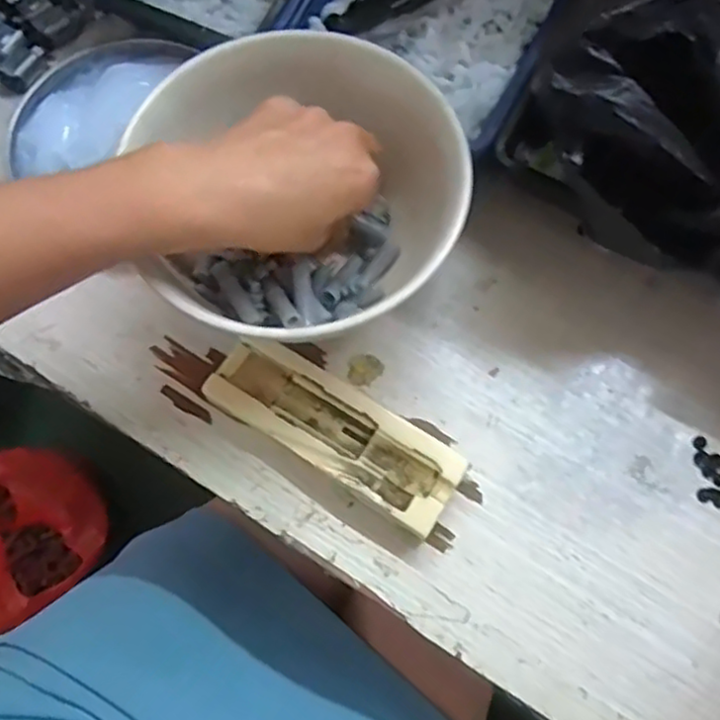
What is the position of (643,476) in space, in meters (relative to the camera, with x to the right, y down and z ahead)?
(0.150, 0.061, 0.360)

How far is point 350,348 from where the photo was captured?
1.269 ft

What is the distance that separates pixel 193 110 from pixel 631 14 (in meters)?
0.207

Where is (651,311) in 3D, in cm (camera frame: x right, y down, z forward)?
(16.7, -2.8, 39.1)

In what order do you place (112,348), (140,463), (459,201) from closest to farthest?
1. (459,201)
2. (112,348)
3. (140,463)

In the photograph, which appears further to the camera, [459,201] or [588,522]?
[588,522]

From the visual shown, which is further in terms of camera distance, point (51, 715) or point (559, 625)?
point (51, 715)

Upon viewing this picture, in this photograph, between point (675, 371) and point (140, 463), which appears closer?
point (675, 371)

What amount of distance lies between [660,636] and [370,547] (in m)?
0.148

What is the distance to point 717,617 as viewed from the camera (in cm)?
33.7

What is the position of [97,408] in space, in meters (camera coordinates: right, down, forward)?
(-0.146, 0.027, 0.378)

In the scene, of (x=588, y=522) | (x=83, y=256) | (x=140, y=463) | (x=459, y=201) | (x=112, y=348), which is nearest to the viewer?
(x=83, y=256)

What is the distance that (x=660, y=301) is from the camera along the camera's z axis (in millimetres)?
391

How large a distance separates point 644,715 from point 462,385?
0.183m

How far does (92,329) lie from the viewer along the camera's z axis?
392 mm

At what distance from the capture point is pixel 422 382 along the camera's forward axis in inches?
15.10

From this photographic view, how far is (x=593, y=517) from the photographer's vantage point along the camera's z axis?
1.156 feet

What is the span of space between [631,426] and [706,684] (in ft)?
0.420

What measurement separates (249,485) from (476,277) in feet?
0.570

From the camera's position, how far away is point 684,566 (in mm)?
346

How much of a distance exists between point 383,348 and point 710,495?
189 millimetres

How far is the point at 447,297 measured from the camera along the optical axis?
395 millimetres

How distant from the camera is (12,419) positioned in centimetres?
101.6
